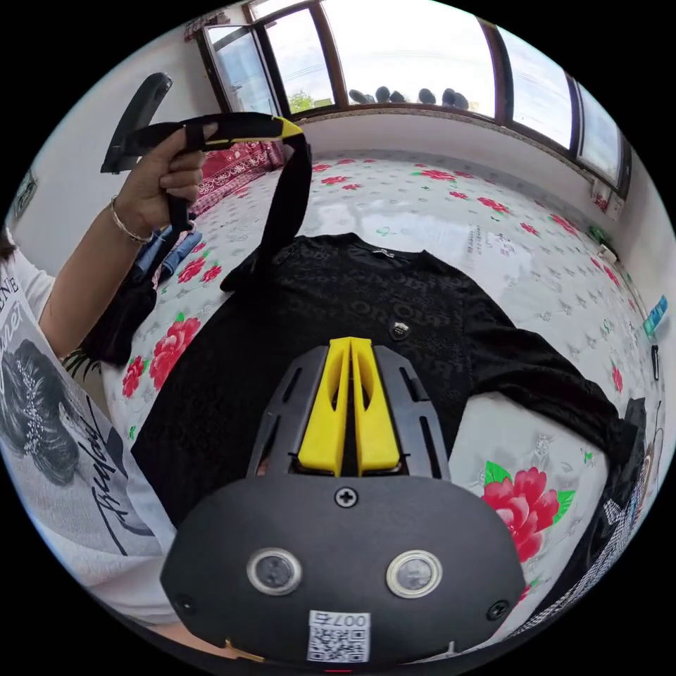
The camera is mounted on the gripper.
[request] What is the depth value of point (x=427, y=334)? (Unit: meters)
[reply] The camera is 0.281 meters from point (x=427, y=334).
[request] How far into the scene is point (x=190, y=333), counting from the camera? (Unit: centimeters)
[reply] 36.4 centimeters, roughly.
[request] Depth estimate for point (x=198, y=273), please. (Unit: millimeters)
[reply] Maybe 489 millimeters.
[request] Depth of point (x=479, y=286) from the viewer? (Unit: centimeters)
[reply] Depth: 29.8 centimeters.
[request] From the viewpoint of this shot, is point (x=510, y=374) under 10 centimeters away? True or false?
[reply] False.
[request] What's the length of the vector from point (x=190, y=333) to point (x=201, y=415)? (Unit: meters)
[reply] About 0.198 meters.
